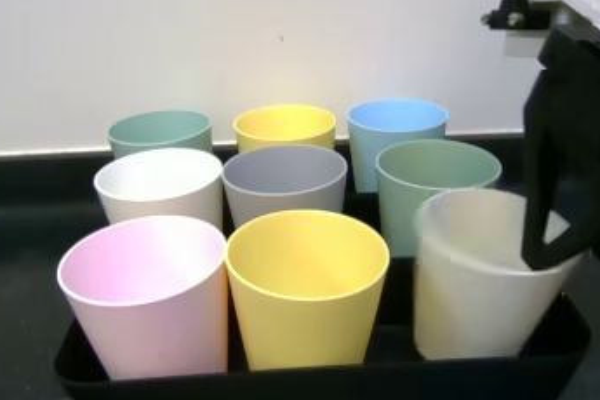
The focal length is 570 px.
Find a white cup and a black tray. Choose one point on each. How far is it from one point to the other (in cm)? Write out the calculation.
White cup: at (480, 280), depth ≈ 26.9 cm
Black tray: at (303, 392), depth ≈ 27.9 cm
Gap in the image plane ≈ 10.1 cm
Depth gap = 27.9 - 26.9 = 1.0 cm
Total distance = sqrt(gap in the image plane^2 + depth gap^2) = sqrt(10.1^2 + 1.0^2) = 10.1 cm
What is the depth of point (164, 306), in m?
0.245
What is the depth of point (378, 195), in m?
0.383
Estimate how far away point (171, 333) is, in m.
0.256
